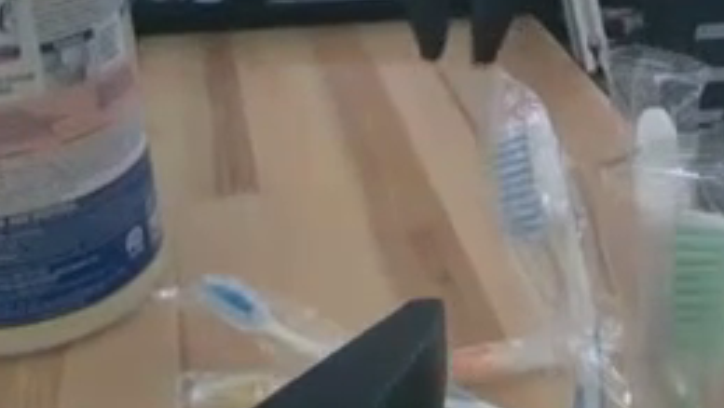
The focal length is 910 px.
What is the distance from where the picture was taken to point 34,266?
380 millimetres

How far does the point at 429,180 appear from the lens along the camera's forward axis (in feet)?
1.66

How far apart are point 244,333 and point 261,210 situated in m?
0.09

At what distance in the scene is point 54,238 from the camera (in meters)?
0.38

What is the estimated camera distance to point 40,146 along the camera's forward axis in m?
0.35

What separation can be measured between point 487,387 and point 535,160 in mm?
185

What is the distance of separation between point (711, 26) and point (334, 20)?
32.1cm

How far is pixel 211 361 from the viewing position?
0.39 meters

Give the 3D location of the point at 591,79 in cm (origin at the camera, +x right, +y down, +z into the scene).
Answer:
(15.9, -8.6, 61.2)

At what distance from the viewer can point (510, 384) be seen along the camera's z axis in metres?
0.37

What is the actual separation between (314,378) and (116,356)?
33.3 centimetres

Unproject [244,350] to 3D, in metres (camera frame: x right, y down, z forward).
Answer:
(-0.046, 0.061, 0.400)

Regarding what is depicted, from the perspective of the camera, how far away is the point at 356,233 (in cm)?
46.7

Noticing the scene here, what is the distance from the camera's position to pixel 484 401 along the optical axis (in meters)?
0.37

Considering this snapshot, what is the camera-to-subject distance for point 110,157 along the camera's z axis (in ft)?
1.24

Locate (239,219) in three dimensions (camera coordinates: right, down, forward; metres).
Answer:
(-0.059, 0.007, 0.479)

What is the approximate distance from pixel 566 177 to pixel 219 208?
0.30 metres
